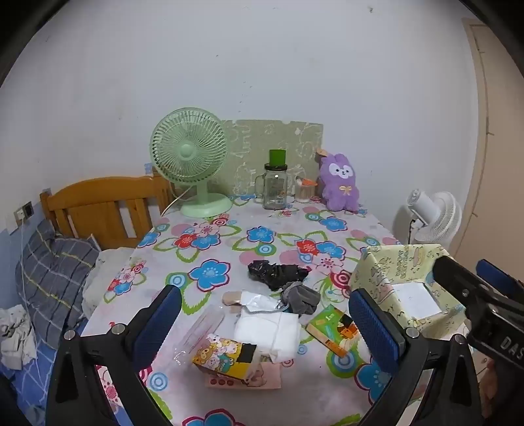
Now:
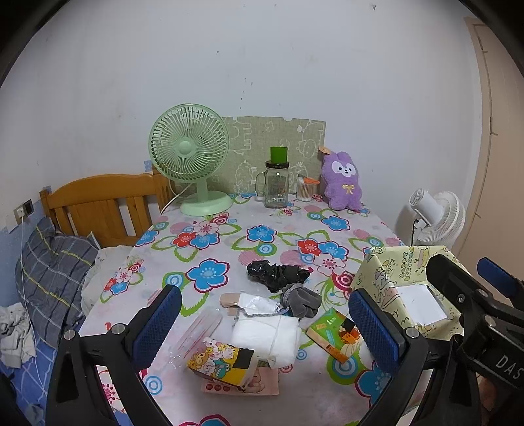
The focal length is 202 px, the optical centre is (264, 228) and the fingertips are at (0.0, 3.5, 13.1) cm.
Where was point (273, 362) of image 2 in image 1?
[275, 357]
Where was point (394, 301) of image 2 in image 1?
[389, 296]
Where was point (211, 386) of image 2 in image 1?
[215, 381]
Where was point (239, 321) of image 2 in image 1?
[241, 318]
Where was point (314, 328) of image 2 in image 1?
[314, 324]
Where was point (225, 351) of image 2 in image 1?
[228, 346]
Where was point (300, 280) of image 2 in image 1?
[299, 278]
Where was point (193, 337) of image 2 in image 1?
[196, 333]
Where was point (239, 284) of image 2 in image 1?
[240, 283]
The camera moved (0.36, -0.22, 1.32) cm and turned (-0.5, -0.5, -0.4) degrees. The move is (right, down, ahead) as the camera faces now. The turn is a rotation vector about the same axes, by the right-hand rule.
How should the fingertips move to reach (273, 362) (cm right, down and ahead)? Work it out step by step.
Same point in image 1: (275, 357)
Lens distortion: too large to triangulate
Depth ≈ 20.2 cm
Right of the camera ≈ 1.1 cm
Down from the camera ≈ 15.9 cm
From the fingertips = (right, down, depth) - fingertips = (1.1, 15.9, 20.2) - (0.0, 3.5, 13.1) = (1.1, 12.4, 7.1) cm
Between the fingers? no
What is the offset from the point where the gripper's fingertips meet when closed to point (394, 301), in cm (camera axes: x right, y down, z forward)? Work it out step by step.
Same point in image 1: (389, 296)
Lens distortion: too large to triangulate
Depth ≈ 18.7 cm
Right of the camera ≈ 15.1 cm
Down from the camera ≈ 8.4 cm
From the fingertips = (right, down, depth) - fingertips = (15.1, 8.4, 18.7) - (0.0, 3.5, 13.1) = (15.1, 4.9, 5.6) cm
Between the fingers? no
